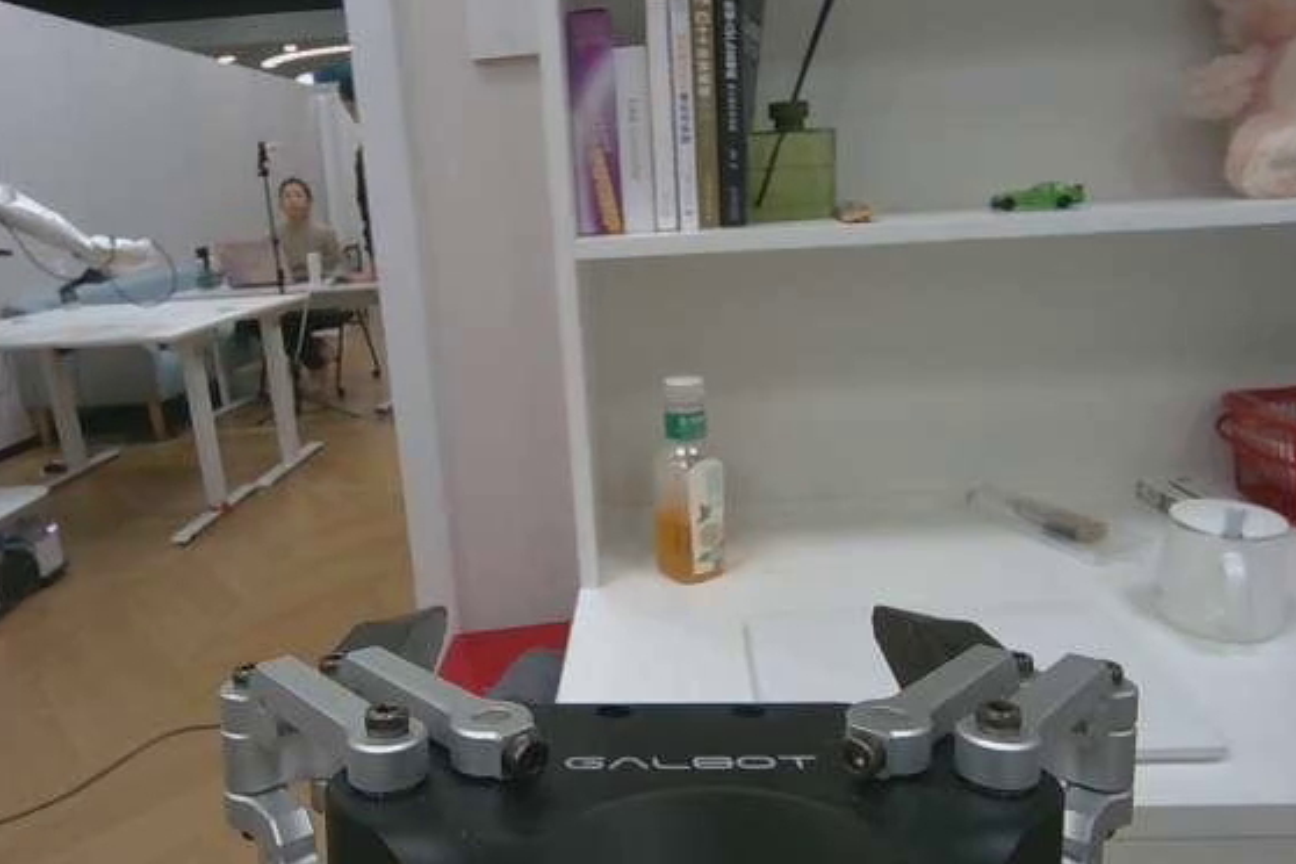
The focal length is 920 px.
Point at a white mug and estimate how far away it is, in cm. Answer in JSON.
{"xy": [1222, 570], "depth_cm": 73.1}
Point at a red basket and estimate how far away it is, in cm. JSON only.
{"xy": [1290, 435], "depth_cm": 92.9}
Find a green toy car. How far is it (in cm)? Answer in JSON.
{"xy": [1053, 193], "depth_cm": 86.0}
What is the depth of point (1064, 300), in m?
1.053
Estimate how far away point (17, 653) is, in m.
2.442
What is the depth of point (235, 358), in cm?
494.6
